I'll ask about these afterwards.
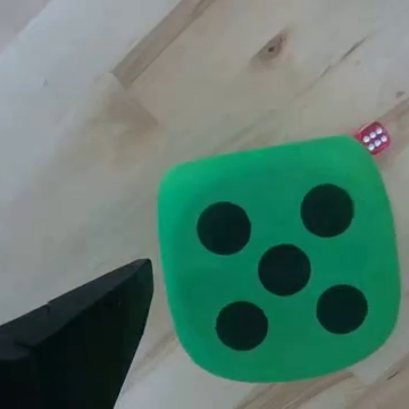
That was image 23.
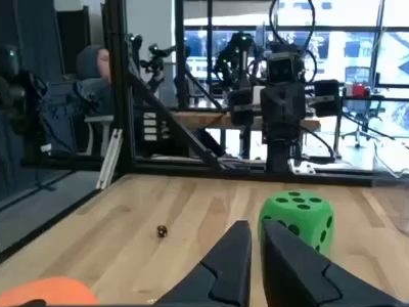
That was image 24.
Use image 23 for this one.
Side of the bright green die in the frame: right.
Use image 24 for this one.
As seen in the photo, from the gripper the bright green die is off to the right.
